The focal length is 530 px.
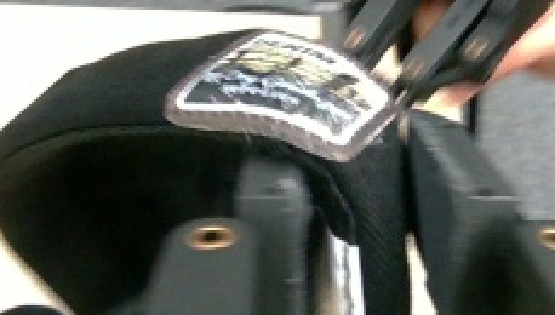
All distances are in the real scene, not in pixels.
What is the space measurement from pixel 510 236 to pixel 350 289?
0.094ft

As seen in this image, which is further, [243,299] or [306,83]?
[306,83]

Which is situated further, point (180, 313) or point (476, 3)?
point (476, 3)

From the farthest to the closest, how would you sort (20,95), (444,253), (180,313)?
(20,95) → (444,253) → (180,313)

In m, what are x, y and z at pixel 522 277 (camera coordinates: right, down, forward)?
(0.032, 0.016, 0.068)

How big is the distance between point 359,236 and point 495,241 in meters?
0.022

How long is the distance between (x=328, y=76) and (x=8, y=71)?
0.351 meters

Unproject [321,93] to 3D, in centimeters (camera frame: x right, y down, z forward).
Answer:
(0.8, -1.1, 9.1)

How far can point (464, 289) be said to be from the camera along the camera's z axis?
79 millimetres

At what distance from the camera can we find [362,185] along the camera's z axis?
0.287 feet

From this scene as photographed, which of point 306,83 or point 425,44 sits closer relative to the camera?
point 306,83

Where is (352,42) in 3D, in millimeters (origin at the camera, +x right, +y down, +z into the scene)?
(31, -47, 211)

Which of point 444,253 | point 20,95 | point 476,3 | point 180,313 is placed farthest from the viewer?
point 20,95

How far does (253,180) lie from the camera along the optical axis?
83 millimetres

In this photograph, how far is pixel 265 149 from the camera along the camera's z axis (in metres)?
0.088

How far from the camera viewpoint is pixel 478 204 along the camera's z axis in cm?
7.4

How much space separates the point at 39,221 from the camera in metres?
0.134

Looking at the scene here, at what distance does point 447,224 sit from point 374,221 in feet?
0.044

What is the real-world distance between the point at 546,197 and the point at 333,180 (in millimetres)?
1209

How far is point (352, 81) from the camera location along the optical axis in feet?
0.312

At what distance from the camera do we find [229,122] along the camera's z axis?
0.087 metres

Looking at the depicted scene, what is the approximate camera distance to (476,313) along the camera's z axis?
8.0 cm

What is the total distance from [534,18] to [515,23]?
0.011m
